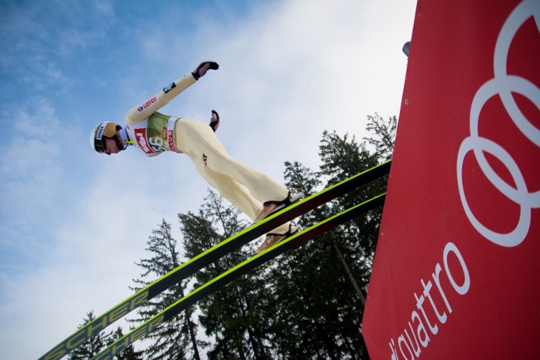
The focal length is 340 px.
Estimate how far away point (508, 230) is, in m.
0.798
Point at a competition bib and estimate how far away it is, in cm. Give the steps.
Pixel: (154, 134)
Endpoints: (130, 136), (174, 132)
Size in the image = √((174 - 130)² + (136 - 132)²) = 44 px
Real size ≈ 31.0 cm
Depth = focal length · real size / size in the image = 340 · 31.0 / 44 = 239.5 cm
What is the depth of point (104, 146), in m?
2.519
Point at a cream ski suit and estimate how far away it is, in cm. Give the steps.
Pixel: (200, 153)
Endpoints: (137, 105), (288, 223)
Size in the image = √((288 - 137)² + (223 - 105)²) = 192 px
Real size ≈ 128.8 cm
Depth = focal length · real size / size in the image = 340 · 128.8 / 192 = 228.1 cm
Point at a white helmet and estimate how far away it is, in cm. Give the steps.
Pixel: (103, 134)
Endpoints: (91, 145), (119, 125)
Size in the image = √((119 - 91)² + (145 - 125)²) = 34 px
Real size ≈ 25.7 cm
Depth = focal length · real size / size in the image = 340 · 25.7 / 34 = 257.0 cm
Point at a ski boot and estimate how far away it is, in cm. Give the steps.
Pixel: (278, 204)
Endpoints: (253, 220), (300, 192)
Size in the image = √((300 - 253)² + (220 - 192)²) = 55 px
Real size ≈ 31.6 cm
Depth = focal length · real size / size in the image = 340 · 31.6 / 55 = 195.3 cm
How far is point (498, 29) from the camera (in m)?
0.763
